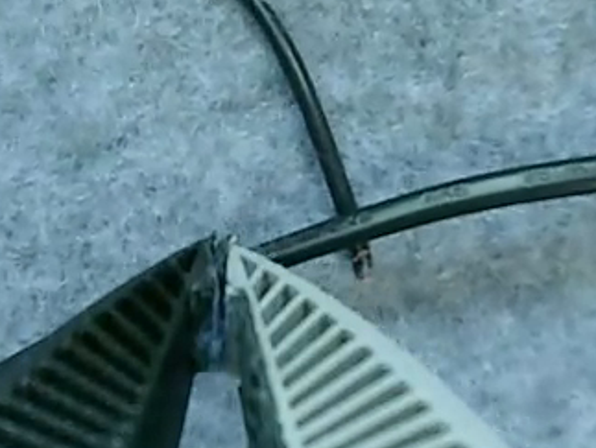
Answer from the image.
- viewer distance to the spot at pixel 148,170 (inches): 6
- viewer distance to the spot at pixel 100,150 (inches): 6
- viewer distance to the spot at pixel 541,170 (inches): 5
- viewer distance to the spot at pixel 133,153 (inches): 6
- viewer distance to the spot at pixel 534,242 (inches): 5
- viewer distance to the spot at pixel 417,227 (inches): 5
